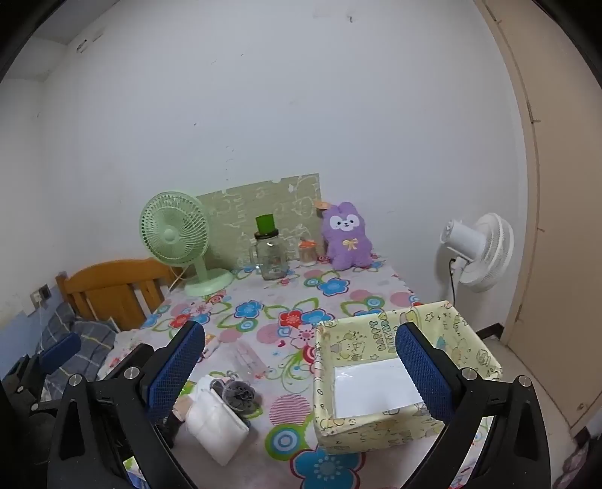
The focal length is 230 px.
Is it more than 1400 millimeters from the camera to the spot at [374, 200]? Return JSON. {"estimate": false}
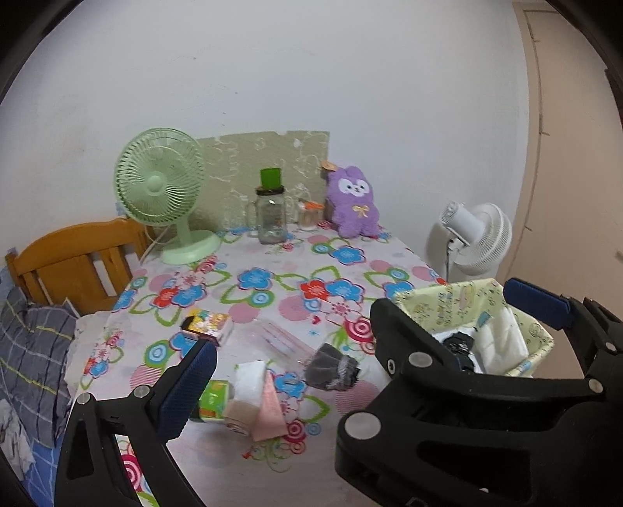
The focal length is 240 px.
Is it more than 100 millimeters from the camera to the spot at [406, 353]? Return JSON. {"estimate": false}
